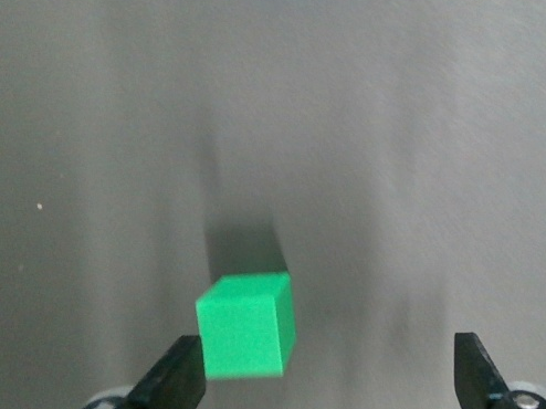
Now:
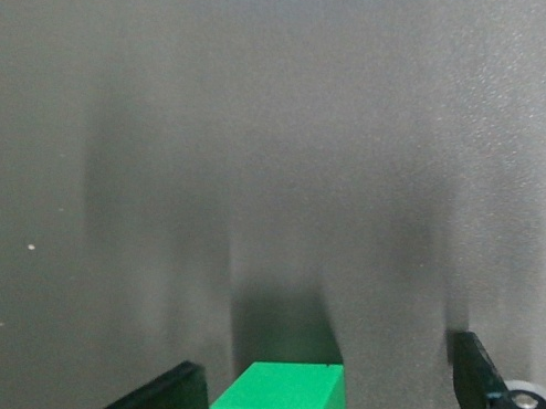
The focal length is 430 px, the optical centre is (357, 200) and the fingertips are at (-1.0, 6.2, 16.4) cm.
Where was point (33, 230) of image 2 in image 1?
[40, 193]
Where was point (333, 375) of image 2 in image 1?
[281, 277]
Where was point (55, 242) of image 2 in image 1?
[59, 201]
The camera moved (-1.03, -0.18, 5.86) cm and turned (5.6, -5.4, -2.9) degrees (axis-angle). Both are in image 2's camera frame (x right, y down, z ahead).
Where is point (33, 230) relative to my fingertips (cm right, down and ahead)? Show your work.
In image 1: (40, 193)
Lens distortion: small
Corrected for the turn = (40, 193) rotated by (-5.6, 5.4, 2.9) degrees = (98, 220)
Shift in x = 98 - 33 = 65 px
Pixels from centre = 98 - 357 = -259 px
Depth = (focal length × move right - pixels from centre × move ahead) / shift = (430 × (-1.03) - (-259) × 5.86) / 65 = (-442.9 - (-1517.74)) / 65 = 1074.84 / 65 = 16.5 cm
Right of the camera ≈ -12.6 cm
Down from the camera ≈ 1.2 cm
Offset = (right, down, depth) - fingertips = (-12.6, 1.2, 16.5) - (-1.0, 6.2, 16.4) = (-11.6, -5.0, 0.1) cm
Is that point where the fingertips would close? no
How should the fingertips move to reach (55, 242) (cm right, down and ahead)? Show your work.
In image 1: (59, 201)
Lens distortion: small
Corrected for the turn = (59, 201) rotated by (-5.6, 5.4, 2.9) degrees = (114, 229)
Shift in x = 114 - 55 = 59 px
Pixels from centre = 114 - 357 = -243 px
Depth = (focal length × move right - pixels from centre × move ahead) / shift = (430 × (-1.03) - (-243) × 5.86) / 59 = (-442.9 - (-1423.98)) / 59 = 981.08 / 59 = 16.6 cm
Right of the camera ≈ -11.8 cm
Down from the camera ≈ 1.7 cm
Offset = (right, down, depth) - fingertips = (-11.8, 1.7, 16.6) - (-1.0, 6.2, 16.4) = (-10.8, -4.5, 0.2) cm
Is that point where the fingertips would close? no
